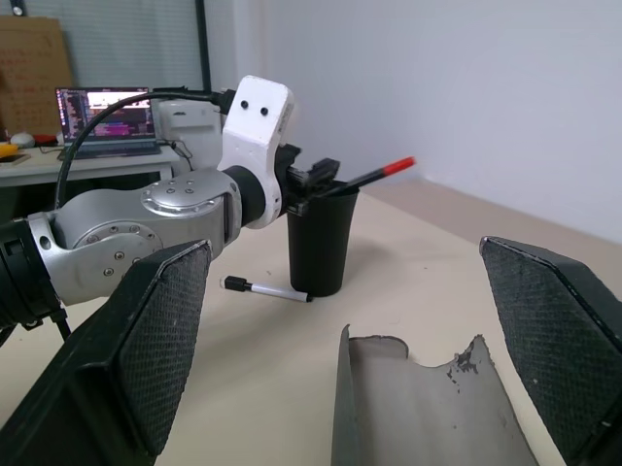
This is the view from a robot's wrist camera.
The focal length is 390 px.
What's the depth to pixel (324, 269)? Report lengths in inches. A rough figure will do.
~16 in
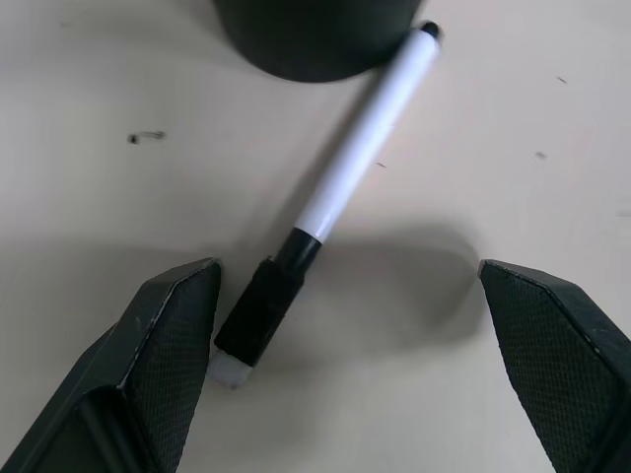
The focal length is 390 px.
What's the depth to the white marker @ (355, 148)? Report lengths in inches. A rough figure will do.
~4 in
